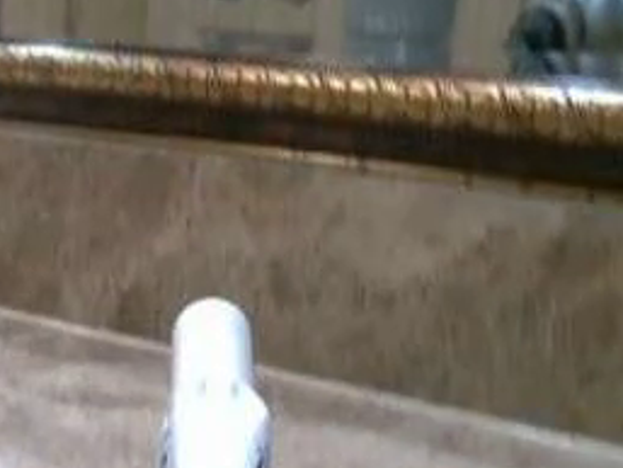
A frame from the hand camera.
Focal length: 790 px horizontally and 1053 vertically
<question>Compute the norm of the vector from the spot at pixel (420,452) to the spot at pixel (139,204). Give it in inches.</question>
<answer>10.2</answer>
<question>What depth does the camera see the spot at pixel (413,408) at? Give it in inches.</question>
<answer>23.1</answer>
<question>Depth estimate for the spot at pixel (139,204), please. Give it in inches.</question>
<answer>24.6</answer>
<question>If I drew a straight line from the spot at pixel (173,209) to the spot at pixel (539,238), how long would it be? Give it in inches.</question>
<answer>10.4</answer>
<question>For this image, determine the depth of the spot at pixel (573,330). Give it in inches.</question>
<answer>22.1</answer>
